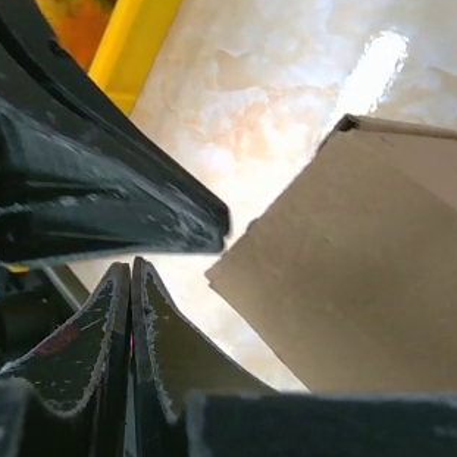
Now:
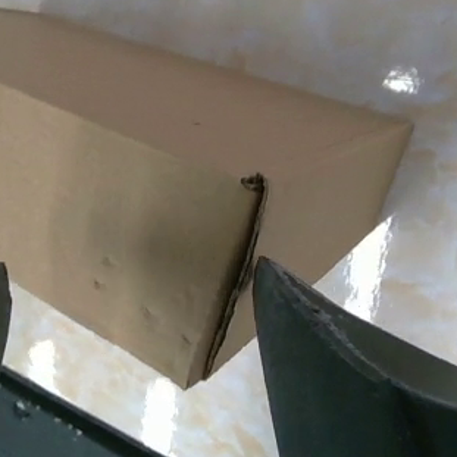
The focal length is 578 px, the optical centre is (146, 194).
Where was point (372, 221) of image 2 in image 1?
out of view
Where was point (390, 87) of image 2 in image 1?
out of view
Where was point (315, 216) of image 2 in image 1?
out of view
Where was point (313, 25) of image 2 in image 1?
out of view
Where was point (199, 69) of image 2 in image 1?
out of view
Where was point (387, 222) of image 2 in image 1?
out of view
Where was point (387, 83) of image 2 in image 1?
out of view
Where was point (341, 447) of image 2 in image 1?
on the gripper
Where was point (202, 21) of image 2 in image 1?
out of view
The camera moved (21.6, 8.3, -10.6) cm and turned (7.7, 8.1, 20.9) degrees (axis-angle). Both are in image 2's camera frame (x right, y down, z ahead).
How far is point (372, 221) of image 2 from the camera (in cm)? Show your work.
Match in image 1: out of view, so can't triangulate
Estimated depth ≈ 28.1 cm
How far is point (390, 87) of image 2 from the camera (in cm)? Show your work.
Match in image 1: out of view, so can't triangulate
Estimated depth ≈ 28.6 cm
